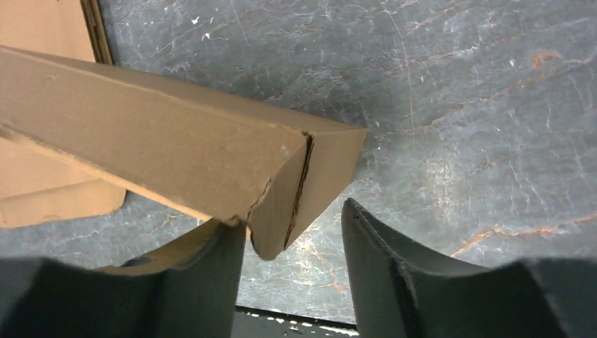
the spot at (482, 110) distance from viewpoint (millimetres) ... 272
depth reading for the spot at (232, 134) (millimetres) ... 143
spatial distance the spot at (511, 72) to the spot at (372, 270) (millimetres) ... 266
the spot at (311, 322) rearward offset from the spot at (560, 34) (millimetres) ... 103
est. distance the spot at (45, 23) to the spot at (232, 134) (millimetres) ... 457
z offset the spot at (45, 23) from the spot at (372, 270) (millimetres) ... 330
